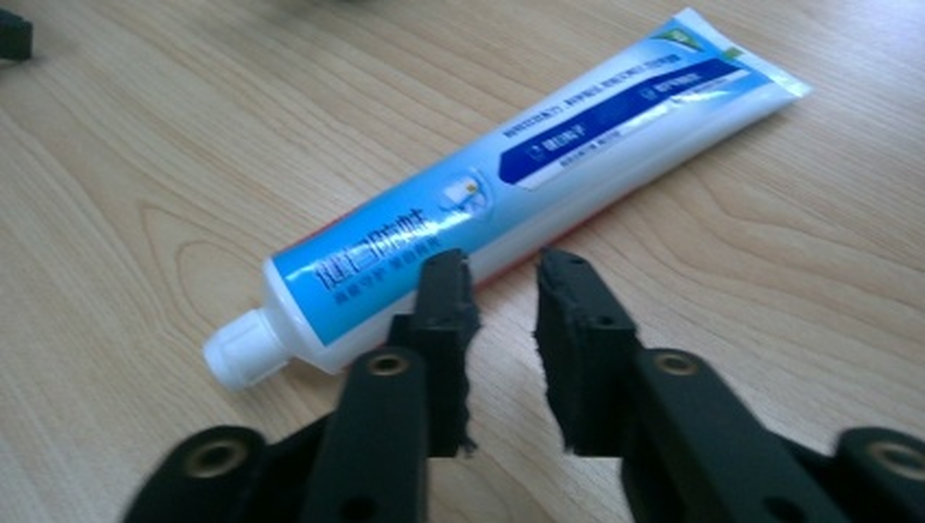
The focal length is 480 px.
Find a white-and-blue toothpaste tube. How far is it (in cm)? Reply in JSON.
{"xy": [686, 88], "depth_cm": 15.8}
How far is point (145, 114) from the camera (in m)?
0.207
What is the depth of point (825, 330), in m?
0.137
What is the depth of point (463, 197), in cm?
13.1
